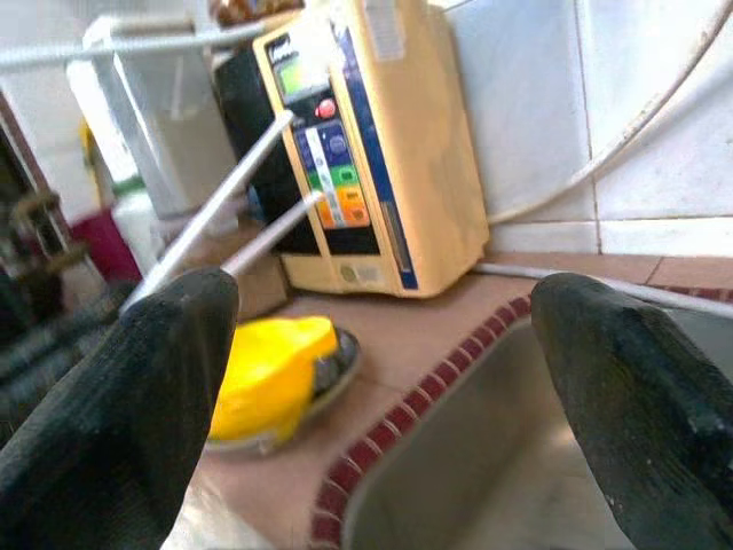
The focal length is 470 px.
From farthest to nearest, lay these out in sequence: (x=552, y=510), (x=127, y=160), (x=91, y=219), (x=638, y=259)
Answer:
(x=91, y=219), (x=127, y=160), (x=638, y=259), (x=552, y=510)

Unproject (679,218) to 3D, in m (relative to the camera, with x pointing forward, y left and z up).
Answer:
(0.402, -0.279, 0.044)

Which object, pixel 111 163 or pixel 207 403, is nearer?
pixel 207 403

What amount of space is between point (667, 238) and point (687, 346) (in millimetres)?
419

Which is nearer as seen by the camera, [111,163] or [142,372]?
[142,372]

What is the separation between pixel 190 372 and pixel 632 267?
43.8 centimetres

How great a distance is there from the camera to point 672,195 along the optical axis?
0.40m

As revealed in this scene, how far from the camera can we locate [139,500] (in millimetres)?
61

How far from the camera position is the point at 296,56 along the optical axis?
1.336ft

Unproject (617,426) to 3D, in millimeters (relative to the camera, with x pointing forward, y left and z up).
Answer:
(70, -39, -25)

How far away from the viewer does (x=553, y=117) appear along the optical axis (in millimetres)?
441

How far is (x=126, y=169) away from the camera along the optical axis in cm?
57.9

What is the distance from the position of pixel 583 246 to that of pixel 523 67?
189 mm

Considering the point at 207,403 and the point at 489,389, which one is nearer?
the point at 207,403

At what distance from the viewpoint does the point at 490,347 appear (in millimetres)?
383

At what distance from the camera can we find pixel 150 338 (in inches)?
2.60

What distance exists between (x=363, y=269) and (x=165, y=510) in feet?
1.29

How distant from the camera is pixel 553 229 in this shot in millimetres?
482

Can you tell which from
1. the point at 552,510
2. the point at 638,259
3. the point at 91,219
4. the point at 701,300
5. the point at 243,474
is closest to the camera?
the point at 243,474

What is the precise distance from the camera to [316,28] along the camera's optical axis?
0.38 metres

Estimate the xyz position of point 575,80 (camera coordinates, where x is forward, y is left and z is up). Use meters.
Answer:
(0.416, -0.193, 0.171)

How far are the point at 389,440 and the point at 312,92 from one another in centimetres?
29.9

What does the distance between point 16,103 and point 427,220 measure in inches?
28.33
